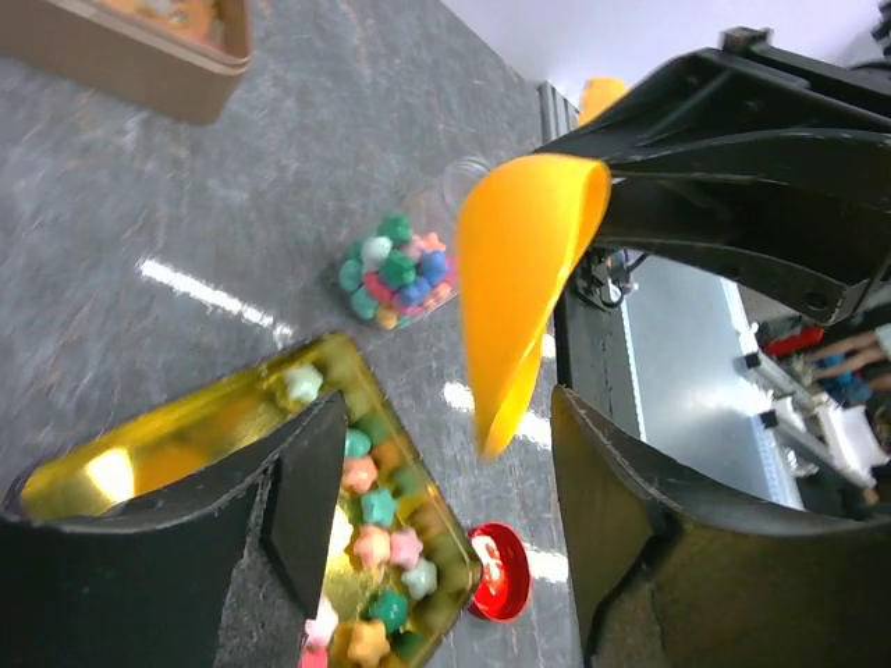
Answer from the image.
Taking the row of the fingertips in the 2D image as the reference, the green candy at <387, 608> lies below it.
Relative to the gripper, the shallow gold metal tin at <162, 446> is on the left.
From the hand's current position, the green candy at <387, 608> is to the left.
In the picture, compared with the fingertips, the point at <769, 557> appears lower.
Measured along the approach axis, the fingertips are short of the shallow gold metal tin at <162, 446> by 5 cm.
